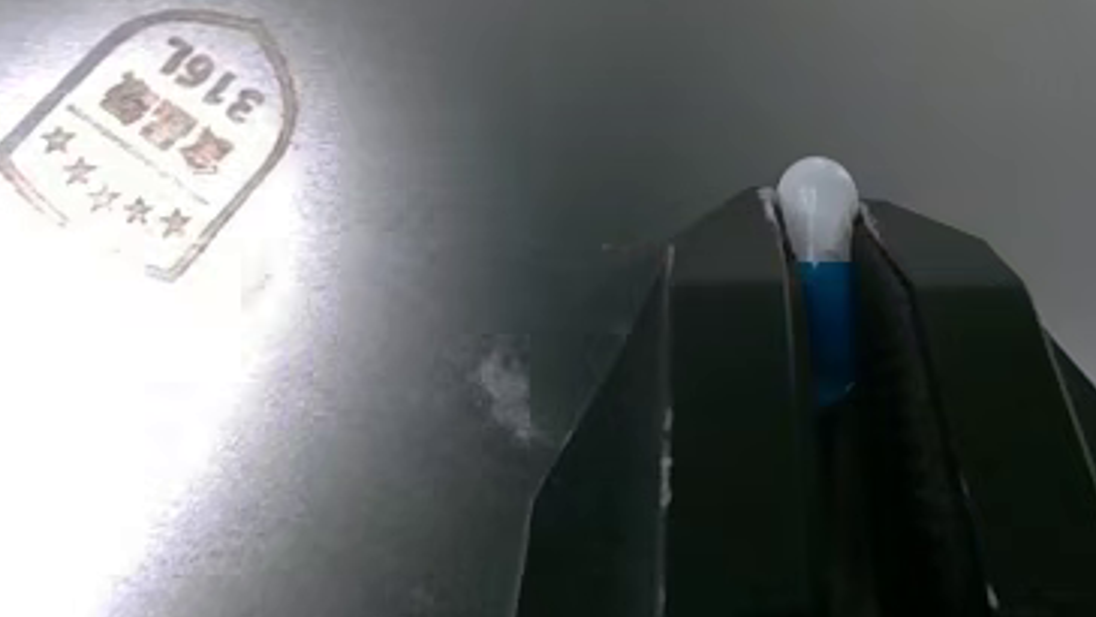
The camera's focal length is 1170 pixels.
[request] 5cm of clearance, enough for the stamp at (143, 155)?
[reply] yes
